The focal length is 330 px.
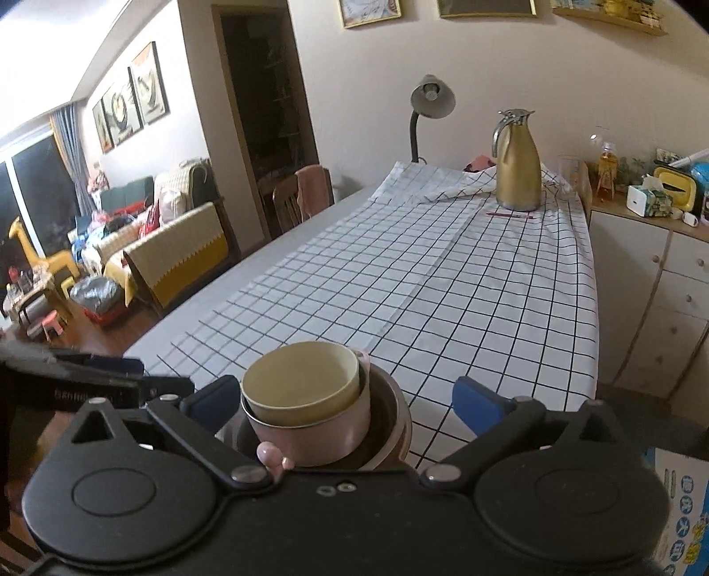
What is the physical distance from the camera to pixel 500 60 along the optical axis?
912mm

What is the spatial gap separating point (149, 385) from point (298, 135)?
366.6cm

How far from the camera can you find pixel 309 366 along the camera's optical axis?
344 mm

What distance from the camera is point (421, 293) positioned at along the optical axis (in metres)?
0.601

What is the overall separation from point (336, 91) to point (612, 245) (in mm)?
1360

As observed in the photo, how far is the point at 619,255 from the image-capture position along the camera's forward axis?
2.557 ft

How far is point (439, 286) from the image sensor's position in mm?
610

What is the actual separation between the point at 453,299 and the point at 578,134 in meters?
0.988

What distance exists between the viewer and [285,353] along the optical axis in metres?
0.352

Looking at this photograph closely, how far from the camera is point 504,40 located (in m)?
0.850

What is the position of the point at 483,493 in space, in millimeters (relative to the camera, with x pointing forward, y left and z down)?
(48, -24, 34)

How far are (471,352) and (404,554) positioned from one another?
45.5 cm

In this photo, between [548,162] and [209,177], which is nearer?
[548,162]

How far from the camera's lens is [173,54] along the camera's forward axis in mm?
1721

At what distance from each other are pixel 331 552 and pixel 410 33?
1540 millimetres

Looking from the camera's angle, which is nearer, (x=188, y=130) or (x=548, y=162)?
(x=548, y=162)

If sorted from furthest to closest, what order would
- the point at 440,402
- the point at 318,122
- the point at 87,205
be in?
1. the point at 87,205
2. the point at 318,122
3. the point at 440,402

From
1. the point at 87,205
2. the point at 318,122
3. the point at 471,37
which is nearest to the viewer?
the point at 471,37

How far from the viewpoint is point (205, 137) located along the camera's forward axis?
2.079m

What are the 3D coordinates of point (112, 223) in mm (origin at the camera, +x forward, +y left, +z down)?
(2313, 2088, -693)

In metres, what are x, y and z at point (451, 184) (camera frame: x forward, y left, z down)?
(1.061, -0.358, -0.407)

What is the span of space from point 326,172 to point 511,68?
41.22 inches

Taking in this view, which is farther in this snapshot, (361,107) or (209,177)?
(209,177)
